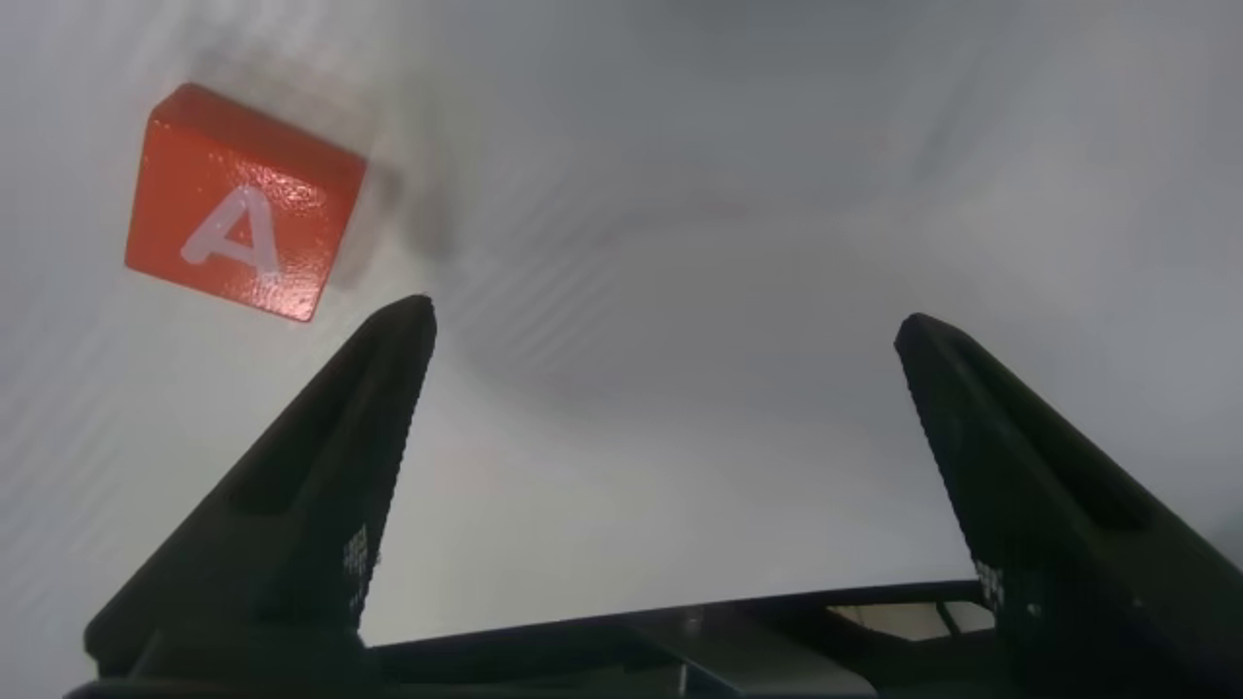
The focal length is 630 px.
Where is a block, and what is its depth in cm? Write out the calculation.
Position in the image: (247, 185)
Endpoints: (208, 292), (266, 117)
Size in pixels = √((266 - 208)² + (292 - 117)²) = 184 px
True size ≈ 3.1 cm
Distance from the camera = focal length × true size / size in pixels = 630 × 3.1 / 184 = 10.6 cm
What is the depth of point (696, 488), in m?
0.191
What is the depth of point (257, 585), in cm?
6.8
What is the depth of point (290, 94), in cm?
10.4
